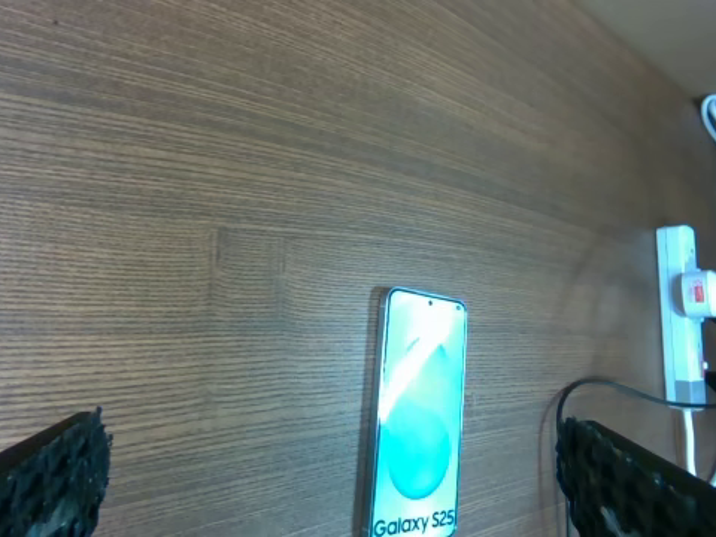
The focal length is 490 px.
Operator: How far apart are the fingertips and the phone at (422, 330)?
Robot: approx. 20.3 cm
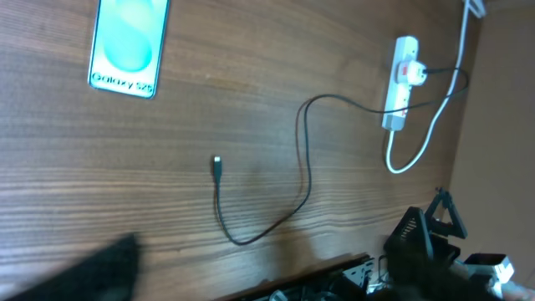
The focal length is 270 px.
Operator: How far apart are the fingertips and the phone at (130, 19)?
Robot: approx. 32.4 cm
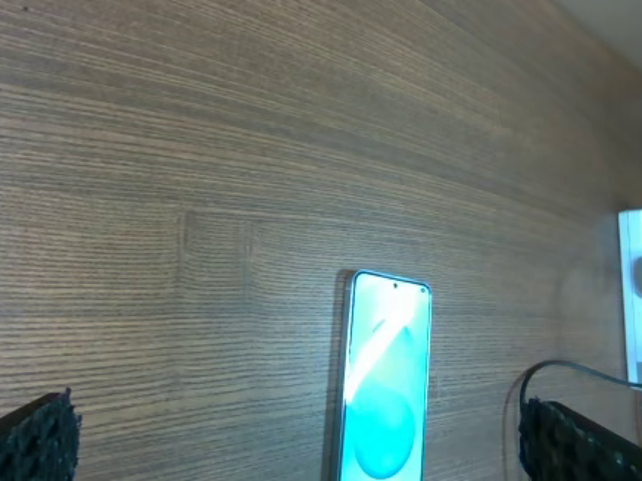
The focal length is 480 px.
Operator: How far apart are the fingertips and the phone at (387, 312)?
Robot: approx. 20.3 cm
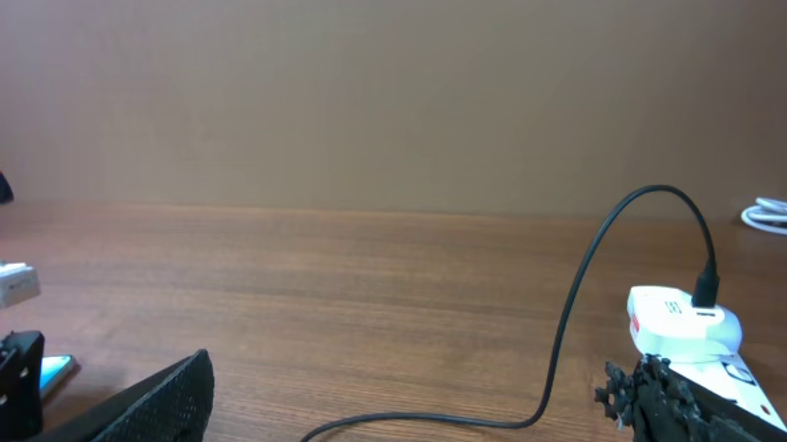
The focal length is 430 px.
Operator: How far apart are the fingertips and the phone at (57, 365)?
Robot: approx. 41.6 cm
